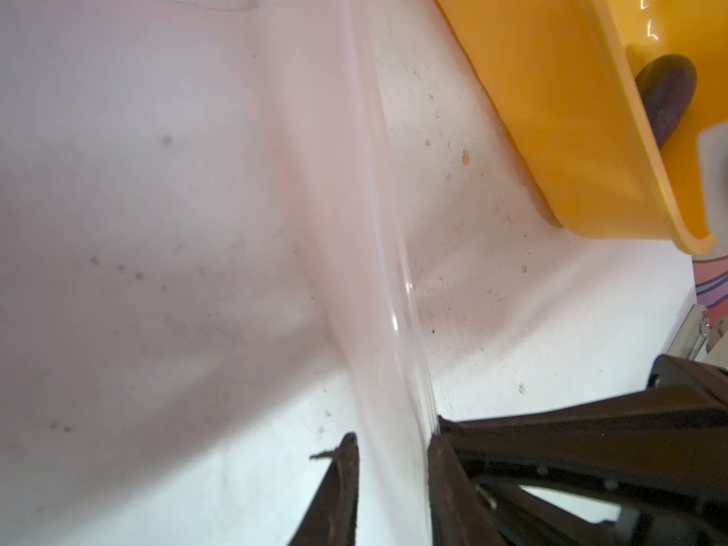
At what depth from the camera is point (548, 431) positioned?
91mm

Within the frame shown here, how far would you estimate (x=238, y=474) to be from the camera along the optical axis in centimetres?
12.0

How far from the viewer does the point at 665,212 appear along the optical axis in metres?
0.139

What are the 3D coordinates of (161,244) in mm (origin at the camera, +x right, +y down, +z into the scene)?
(-62, -8, 107)

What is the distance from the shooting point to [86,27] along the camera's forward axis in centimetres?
9.8

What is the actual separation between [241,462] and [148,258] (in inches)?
2.86

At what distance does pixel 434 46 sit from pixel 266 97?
0.093 m

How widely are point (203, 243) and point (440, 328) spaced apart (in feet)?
0.364

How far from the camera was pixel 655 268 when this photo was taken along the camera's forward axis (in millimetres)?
288

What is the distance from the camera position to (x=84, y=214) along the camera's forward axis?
9.8 cm

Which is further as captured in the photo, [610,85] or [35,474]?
[610,85]

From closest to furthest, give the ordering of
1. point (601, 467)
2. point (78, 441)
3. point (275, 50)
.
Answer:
point (601, 467) → point (78, 441) → point (275, 50)

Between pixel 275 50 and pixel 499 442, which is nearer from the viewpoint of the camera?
pixel 499 442

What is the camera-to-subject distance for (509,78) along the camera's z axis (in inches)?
6.11

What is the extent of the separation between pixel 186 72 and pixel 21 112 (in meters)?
0.042

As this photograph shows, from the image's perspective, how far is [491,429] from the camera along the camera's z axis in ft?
0.315

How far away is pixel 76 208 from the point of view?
97mm

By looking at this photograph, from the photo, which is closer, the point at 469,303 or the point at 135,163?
the point at 135,163

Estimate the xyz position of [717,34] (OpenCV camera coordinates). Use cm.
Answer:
(28.0, -17.7, 23.0)

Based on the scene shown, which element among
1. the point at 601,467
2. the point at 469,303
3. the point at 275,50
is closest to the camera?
the point at 601,467

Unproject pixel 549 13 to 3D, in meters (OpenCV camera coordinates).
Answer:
(0.075, -0.097, 0.122)

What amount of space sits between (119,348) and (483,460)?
11.2cm

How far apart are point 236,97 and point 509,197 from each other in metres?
0.150
